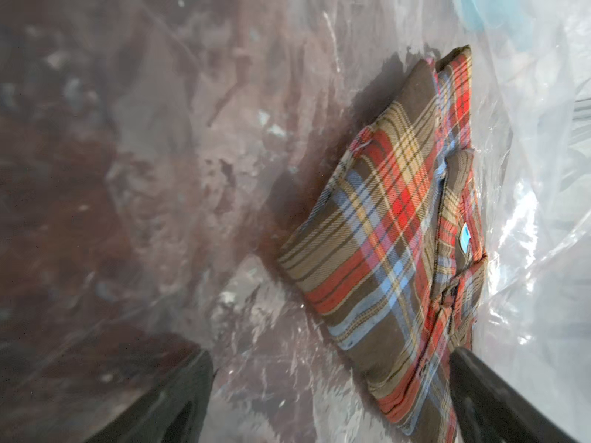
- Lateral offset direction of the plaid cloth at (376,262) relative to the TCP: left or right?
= right
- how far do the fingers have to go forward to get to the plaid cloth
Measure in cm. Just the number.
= 5.3
